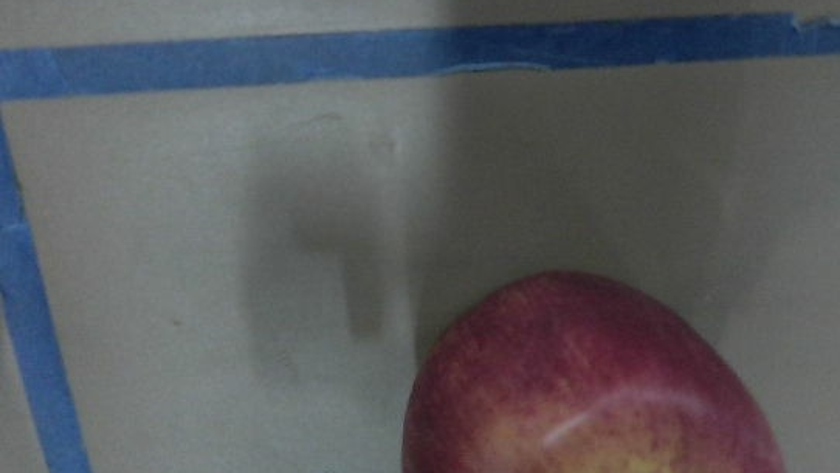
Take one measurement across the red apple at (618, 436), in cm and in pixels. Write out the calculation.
Actual size ≈ 7.8 cm
Edges: (403, 436), (772, 436)
Apparent size = 772 - 403 = 369 px
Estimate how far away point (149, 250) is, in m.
0.161
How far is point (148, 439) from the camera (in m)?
0.177
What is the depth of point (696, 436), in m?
0.134
